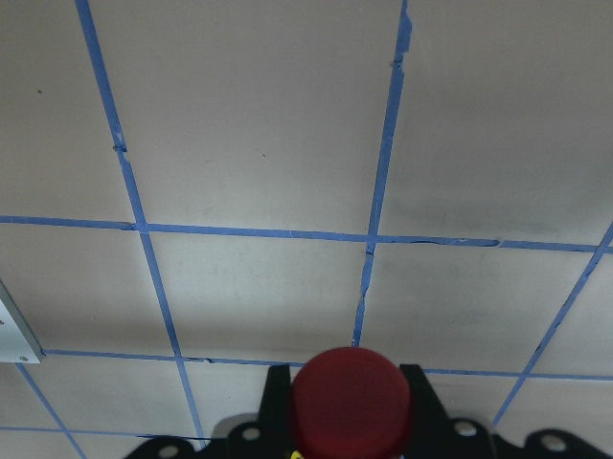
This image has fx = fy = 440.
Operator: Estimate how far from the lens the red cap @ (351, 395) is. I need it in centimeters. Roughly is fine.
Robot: It's about 13cm away.
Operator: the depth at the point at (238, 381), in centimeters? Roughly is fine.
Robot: Around 65cm.
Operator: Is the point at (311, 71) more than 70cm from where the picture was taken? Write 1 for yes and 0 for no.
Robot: 0
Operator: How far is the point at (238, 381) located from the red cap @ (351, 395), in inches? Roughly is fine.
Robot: My estimate is 22in.
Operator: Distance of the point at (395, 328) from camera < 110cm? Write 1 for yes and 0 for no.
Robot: 1
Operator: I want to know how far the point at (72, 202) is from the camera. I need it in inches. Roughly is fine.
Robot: Somewhere near 17in.
